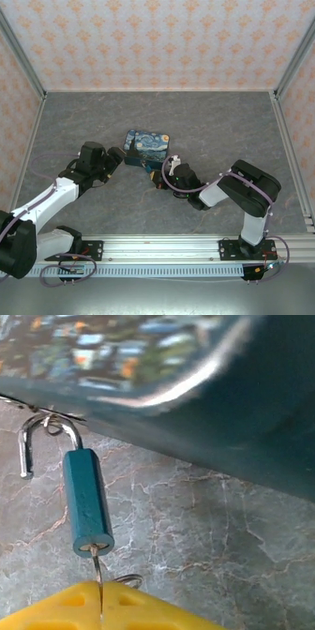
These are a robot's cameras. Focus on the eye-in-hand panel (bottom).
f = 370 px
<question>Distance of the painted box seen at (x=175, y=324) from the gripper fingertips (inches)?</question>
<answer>About 2.8 in</answer>
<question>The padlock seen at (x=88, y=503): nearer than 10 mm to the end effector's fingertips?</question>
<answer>No</answer>
